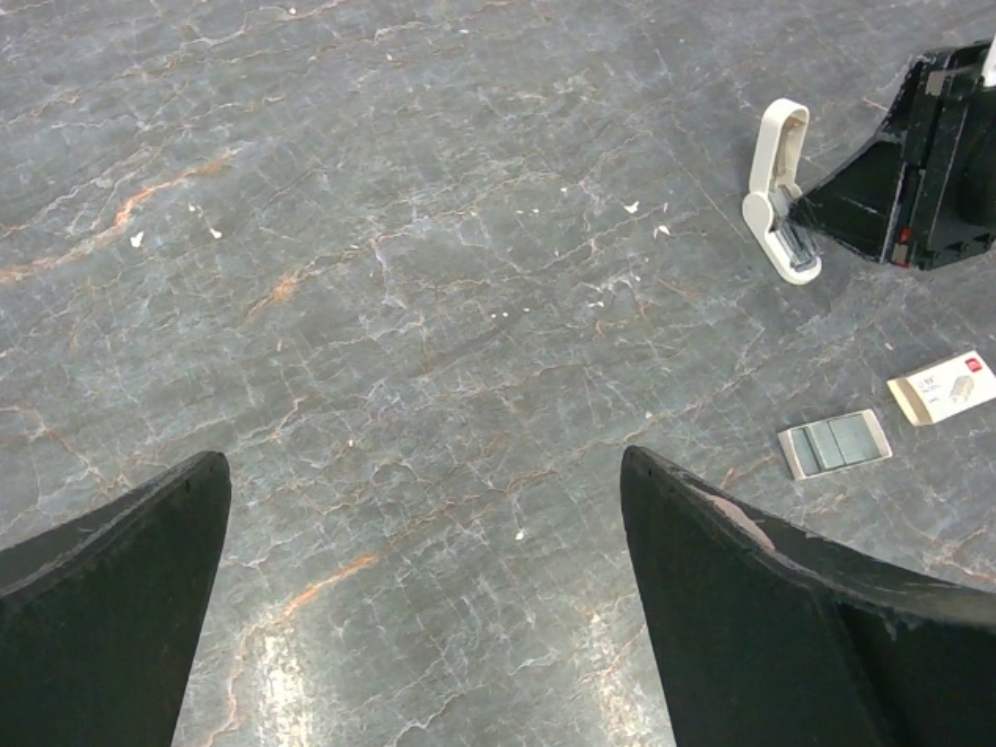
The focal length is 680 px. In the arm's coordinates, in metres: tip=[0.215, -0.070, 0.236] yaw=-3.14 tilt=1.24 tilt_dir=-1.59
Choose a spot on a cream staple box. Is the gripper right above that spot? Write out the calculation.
Cream staple box: pixel (955, 384)
Going straight down, the gripper lands at: (404, 563)
Gap right in the image ≈ 0.328 m
Gap up in the image ≈ 0.100 m
Image right, in the arm's axes = (cos(yaw), sin(yaw)) = (cos(-3.14), sin(-3.14)) = (-1.000, -0.002)
Image up, in the arm's axes = (-sin(yaw), cos(yaw)) = (0.002, -1.000)
Move = gap right × image right + gap up × image up = 0.328 × (-1.000, -0.002) + 0.100 × (0.002, -1.000) = (-0.328, -0.101) m
New position = tip + move = (0.215, -0.070) + (-0.328, -0.101) = (-0.113, -0.171) m
Distance to move = √((-0.328)² + (-0.101)²) = 0.343 m
Lined up (within 0.02 m)? 0.343 ≥ 0.02, so no
